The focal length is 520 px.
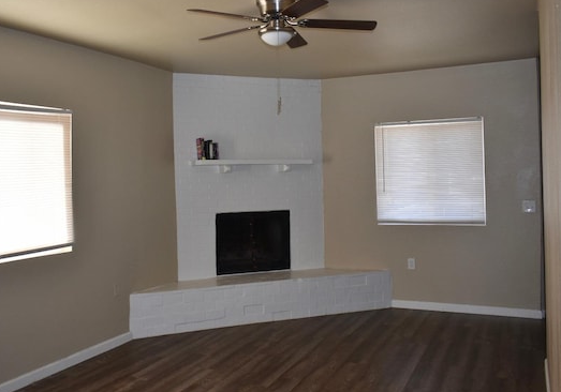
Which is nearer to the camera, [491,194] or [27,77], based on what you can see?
[27,77]

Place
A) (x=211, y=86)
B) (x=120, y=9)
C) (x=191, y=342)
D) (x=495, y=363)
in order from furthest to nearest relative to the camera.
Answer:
(x=211, y=86) → (x=191, y=342) → (x=495, y=363) → (x=120, y=9)

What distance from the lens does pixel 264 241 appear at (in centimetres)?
618

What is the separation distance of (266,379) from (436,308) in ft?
8.65

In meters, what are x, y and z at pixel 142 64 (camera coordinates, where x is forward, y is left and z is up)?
(5.32, 1.42, 1.35)

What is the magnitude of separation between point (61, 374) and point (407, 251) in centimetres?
376

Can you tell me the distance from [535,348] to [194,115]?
13.6ft

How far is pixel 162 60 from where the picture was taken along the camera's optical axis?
5.17m

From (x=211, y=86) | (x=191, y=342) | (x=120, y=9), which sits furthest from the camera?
(x=211, y=86)

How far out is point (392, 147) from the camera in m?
6.00

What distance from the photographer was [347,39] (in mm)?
4424

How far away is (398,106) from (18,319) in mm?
4375

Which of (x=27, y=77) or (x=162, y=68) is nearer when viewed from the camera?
(x=27, y=77)

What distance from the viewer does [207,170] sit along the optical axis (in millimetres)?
5949

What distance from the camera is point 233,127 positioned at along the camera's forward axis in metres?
6.04

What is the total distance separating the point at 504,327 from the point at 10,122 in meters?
4.81

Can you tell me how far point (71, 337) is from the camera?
4471mm

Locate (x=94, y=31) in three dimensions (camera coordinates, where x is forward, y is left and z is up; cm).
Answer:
(411, 147, 130)

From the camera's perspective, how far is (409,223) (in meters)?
5.93

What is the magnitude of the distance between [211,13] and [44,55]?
2.06 meters

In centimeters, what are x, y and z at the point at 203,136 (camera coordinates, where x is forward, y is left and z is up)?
(593, 88, 68)

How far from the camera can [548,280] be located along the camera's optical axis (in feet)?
11.0
